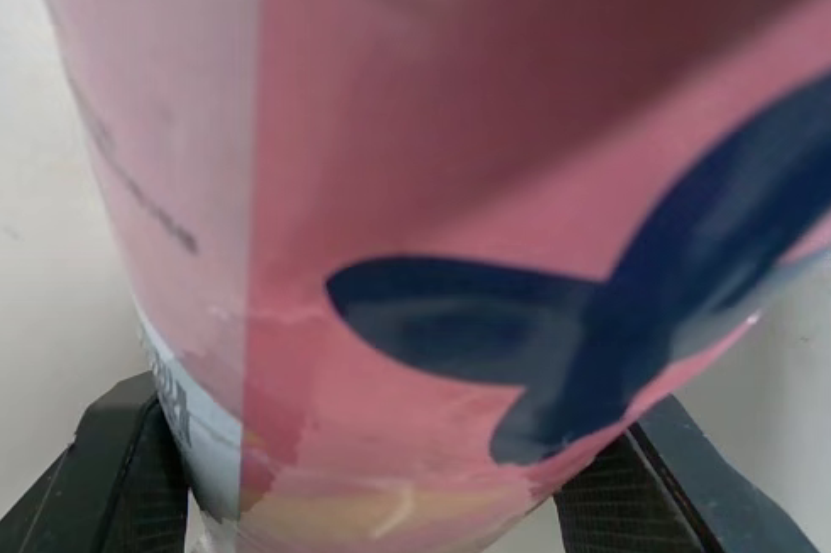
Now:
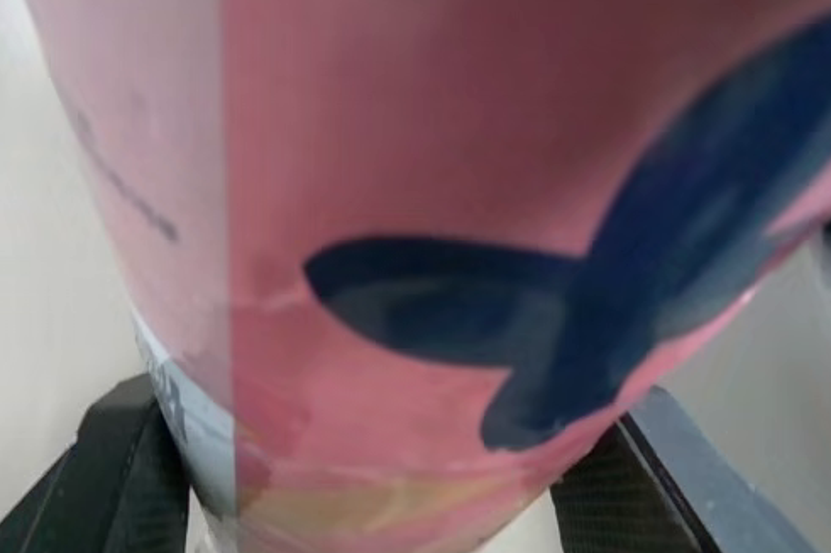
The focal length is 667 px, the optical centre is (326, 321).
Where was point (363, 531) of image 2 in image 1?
moved
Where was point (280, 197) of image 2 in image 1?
moved
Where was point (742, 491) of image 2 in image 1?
on the gripper
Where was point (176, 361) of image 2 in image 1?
moved
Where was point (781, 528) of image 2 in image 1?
on the gripper
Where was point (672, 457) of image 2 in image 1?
on the gripper
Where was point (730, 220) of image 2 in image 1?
on the gripper
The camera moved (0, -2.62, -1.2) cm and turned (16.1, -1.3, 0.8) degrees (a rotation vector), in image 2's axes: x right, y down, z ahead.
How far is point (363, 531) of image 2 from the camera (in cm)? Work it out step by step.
Match in image 1: it moved, so can't triangulate
Depth ≈ 6.9 cm
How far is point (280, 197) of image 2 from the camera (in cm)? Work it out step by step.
Match in image 1: it moved, so can't triangulate
Depth ≈ 4.7 cm
